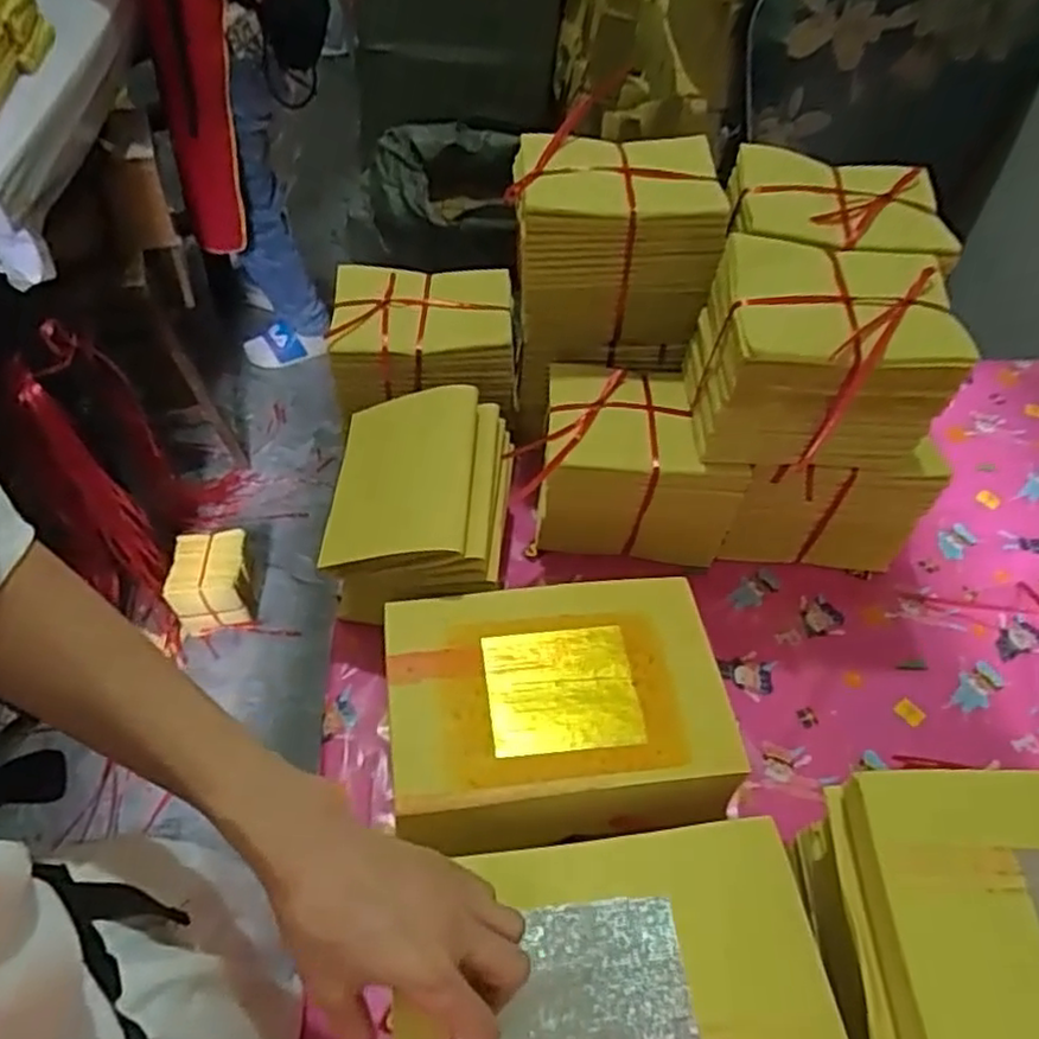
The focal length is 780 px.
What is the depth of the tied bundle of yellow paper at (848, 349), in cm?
59.3
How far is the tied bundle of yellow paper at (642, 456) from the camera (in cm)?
68.7
